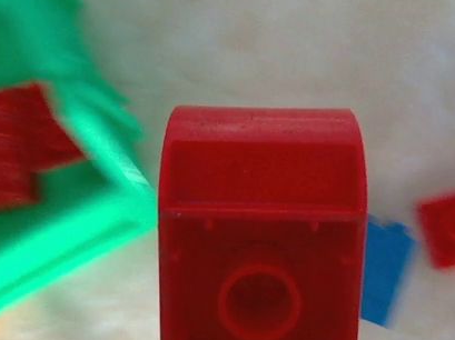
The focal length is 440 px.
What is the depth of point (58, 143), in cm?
22.0
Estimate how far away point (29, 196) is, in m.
0.228
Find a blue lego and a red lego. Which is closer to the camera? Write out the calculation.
Blue lego: pixel (391, 243), depth ≈ 18.1 cm
Red lego: pixel (264, 185), depth ≈ 6.5 cm
Depths: 6.5 < 18.1
Closer: red lego
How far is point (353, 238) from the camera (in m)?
0.065
